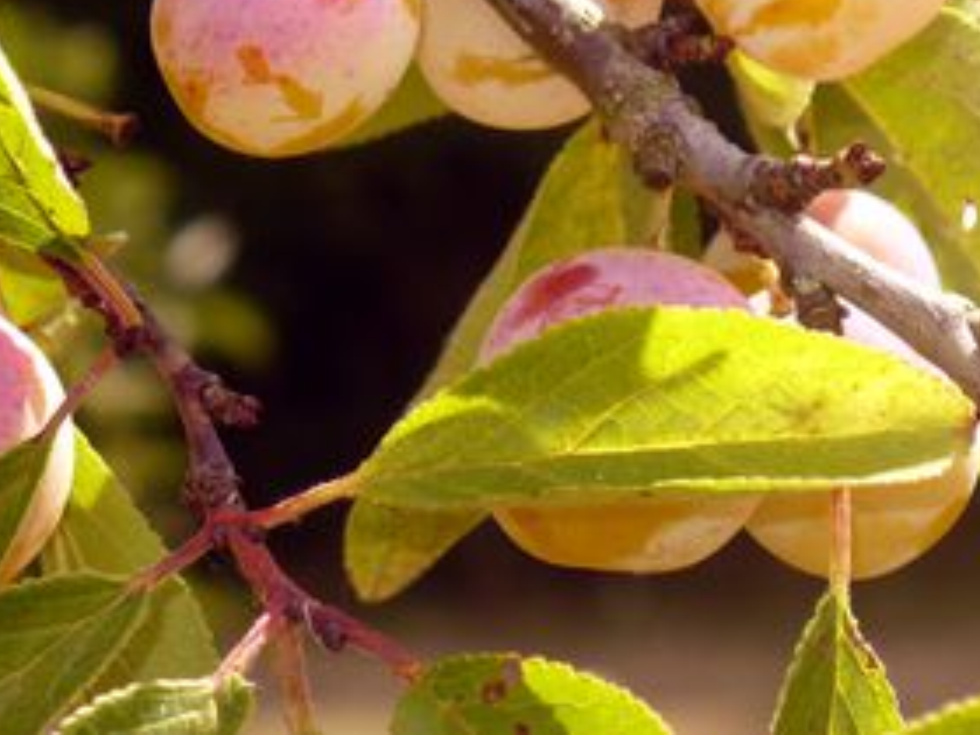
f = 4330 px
Quick question, how long is the green leaf at (666, 418)?

About 5.9 cm, I think.

The pink plum at (645, 512) — how wide is it in reality?

About 3.4 cm.

